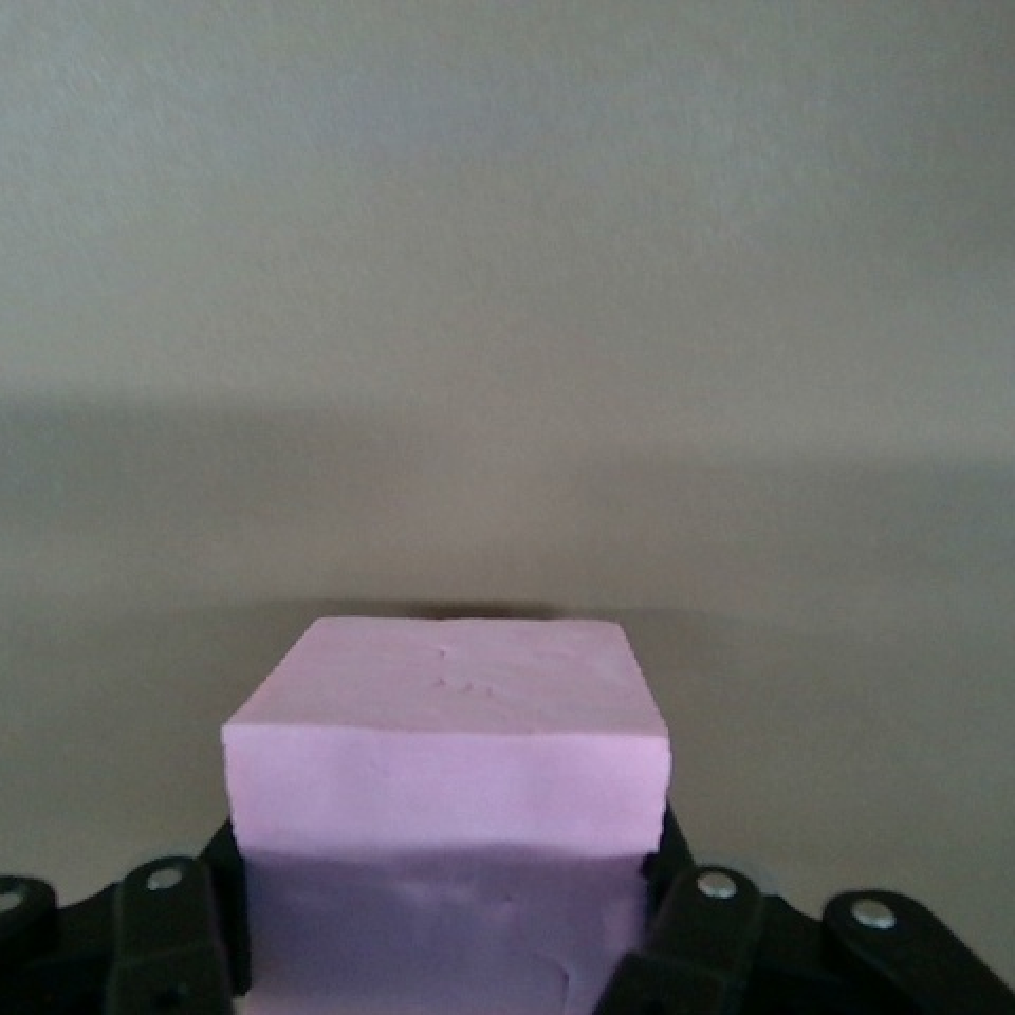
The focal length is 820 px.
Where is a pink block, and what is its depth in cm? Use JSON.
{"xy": [449, 783], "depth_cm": 11.3}
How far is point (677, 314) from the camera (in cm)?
17.6
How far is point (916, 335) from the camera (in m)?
0.18
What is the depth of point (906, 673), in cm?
19.9
